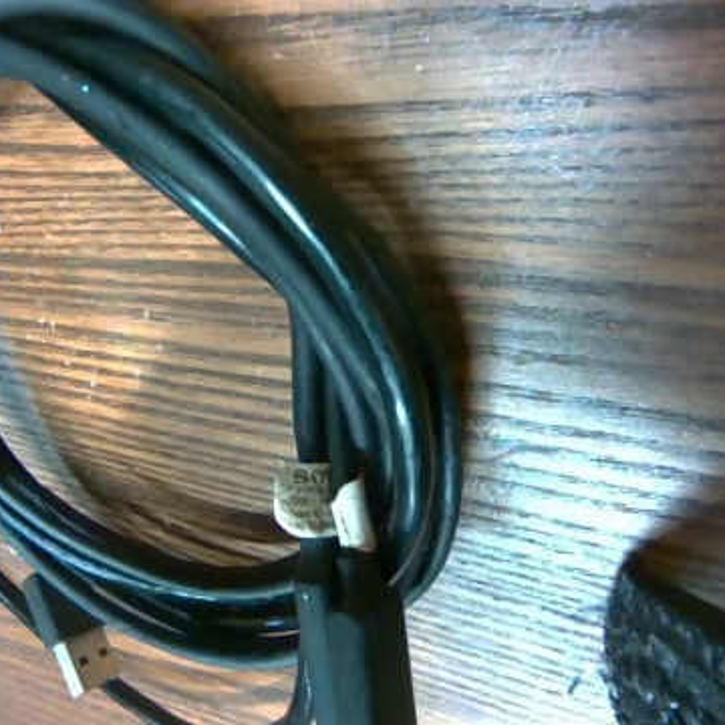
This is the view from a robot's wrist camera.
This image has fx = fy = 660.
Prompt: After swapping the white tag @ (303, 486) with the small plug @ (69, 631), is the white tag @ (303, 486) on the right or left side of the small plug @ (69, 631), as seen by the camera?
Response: left

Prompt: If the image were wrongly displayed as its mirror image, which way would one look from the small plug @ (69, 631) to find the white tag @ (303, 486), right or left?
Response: left

